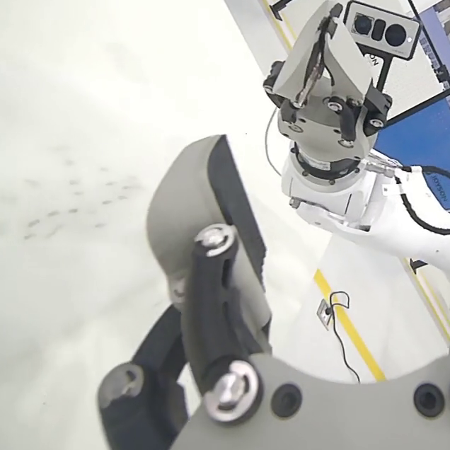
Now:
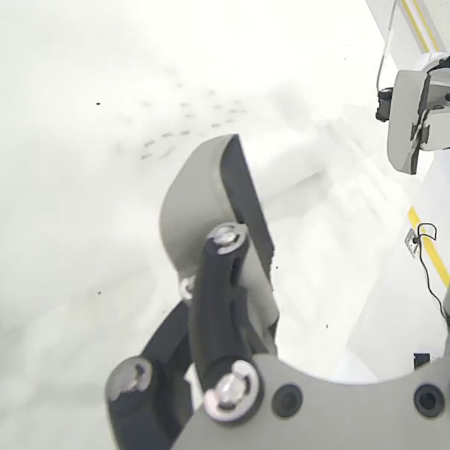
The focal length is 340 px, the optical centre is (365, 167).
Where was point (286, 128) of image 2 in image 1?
hidden
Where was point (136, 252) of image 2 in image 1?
[14, 338]
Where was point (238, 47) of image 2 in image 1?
[136, 125]
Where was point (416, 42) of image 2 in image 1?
hidden
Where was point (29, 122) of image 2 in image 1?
out of view
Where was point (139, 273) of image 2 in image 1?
[17, 360]
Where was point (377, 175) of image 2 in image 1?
[279, 243]
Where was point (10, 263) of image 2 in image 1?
out of view
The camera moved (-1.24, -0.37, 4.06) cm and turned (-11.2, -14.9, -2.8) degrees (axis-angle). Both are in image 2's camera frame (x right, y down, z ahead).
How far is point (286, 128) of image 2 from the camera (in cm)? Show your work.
Same point in image 1: hidden, so can't triangulate
Depth: about 36.2 cm
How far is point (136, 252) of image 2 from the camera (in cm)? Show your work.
Same point in image 1: (14, 338)
Lens distortion: too large to triangulate
Depth: about 21.8 cm
